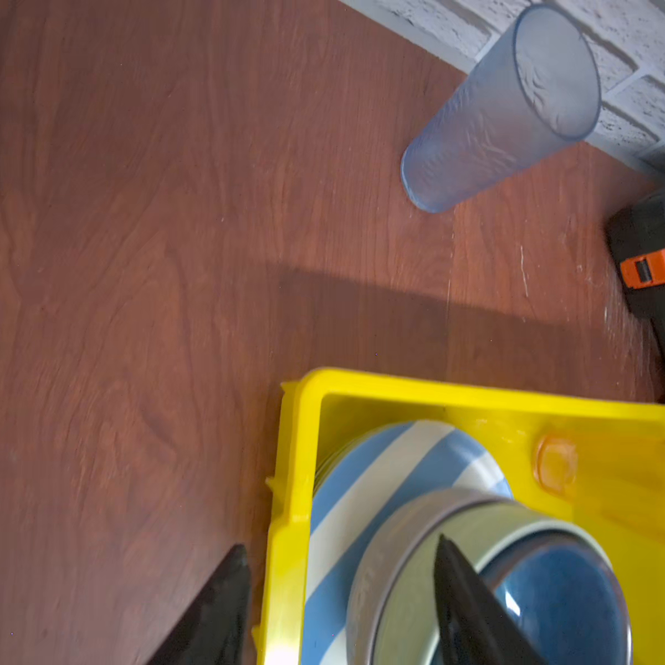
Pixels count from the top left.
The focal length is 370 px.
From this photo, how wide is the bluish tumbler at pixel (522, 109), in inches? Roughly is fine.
approximately 3 inches
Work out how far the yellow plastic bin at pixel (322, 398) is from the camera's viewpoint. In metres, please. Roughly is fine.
approximately 0.21 metres
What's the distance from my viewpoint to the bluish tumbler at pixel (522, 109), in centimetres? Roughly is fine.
approximately 23 centimetres
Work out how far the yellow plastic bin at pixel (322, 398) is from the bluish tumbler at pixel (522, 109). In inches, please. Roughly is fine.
approximately 8 inches
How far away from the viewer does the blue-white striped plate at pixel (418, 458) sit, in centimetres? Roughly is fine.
approximately 28 centimetres
